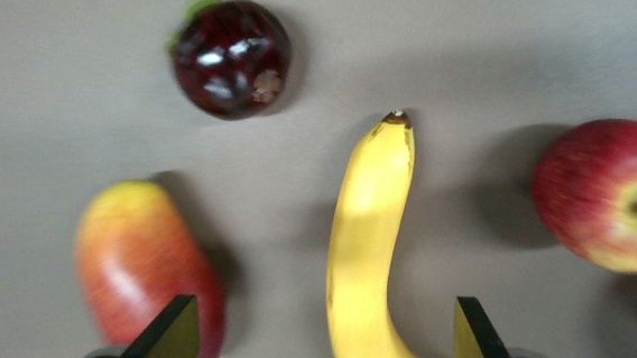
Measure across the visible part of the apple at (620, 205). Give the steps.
True span ~ 6.9 cm
Edges: (620, 120), (620, 272)
Span in the image = 272 - 120 = 152 px
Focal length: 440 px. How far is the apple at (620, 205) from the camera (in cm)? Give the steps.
Depth = focal length * true span / span in the image = 440 * 6.9 / 152 = 20.0 cm
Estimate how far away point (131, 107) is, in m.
0.26
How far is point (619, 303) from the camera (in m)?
0.26
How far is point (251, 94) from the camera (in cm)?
21.0
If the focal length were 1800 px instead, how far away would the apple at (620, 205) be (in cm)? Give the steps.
Depth = focal length * true span / span in the image = 1800 * 6.9 / 152 = 81.7 cm
